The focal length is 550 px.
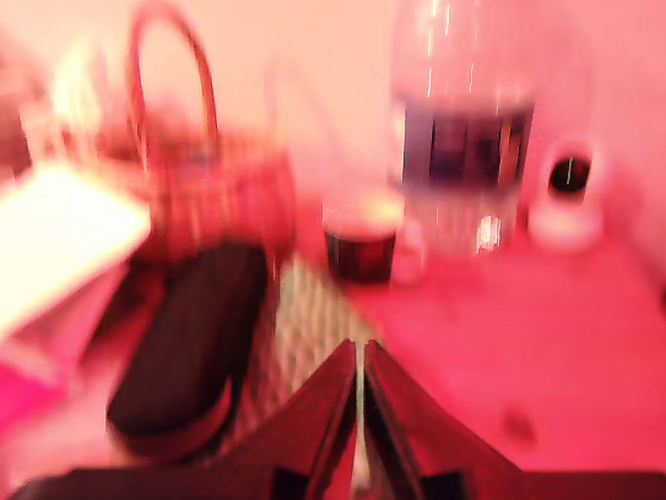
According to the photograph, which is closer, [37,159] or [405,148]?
[405,148]

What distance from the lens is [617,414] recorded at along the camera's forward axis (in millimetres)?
412

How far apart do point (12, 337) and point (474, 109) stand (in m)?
0.438

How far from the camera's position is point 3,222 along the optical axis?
1.759 ft

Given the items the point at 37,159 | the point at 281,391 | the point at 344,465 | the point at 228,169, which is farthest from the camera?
the point at 37,159

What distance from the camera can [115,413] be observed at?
360 millimetres

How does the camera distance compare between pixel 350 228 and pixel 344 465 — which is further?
pixel 350 228

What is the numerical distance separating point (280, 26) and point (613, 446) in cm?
55.0

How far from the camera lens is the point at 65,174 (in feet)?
1.877

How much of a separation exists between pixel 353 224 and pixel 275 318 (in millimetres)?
141

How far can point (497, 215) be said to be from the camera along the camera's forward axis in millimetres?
600

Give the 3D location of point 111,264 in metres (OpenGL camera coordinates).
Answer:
(-0.182, -0.011, -0.464)

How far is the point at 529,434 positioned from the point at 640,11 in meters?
0.450

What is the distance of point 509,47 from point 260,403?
384mm

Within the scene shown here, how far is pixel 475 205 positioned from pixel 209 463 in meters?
0.366

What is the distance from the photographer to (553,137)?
0.649 metres

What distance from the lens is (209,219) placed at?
1.761ft

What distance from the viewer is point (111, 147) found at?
0.620 metres

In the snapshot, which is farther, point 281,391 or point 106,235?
point 106,235

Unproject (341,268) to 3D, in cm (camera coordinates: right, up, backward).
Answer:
(0.8, -1.9, -54.4)

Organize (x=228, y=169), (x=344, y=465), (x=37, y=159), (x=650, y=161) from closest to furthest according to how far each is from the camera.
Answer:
1. (x=344, y=465)
2. (x=228, y=169)
3. (x=650, y=161)
4. (x=37, y=159)

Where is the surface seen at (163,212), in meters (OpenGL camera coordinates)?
(-0.159, 0.035, -0.527)

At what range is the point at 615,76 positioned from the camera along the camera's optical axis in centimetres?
60.1
